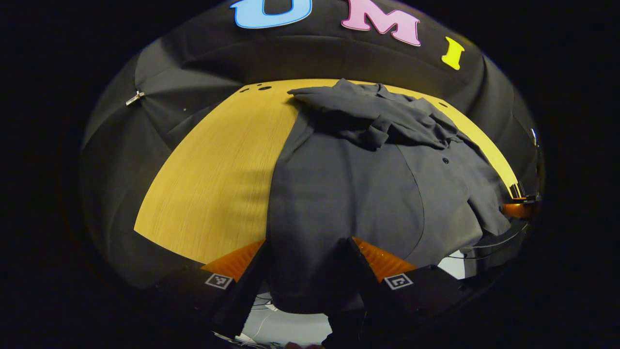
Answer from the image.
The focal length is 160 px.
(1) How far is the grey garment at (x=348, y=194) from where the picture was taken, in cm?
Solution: It's about 18.2 cm away.
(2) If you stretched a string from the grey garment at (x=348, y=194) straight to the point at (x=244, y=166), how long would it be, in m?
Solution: Just about 0.159 m.
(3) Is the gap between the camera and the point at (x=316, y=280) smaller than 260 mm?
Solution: yes
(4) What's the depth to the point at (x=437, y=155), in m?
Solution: Approximately 0.214 m.
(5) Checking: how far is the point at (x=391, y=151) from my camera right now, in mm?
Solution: 227 mm.
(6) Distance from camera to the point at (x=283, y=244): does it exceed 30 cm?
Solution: no
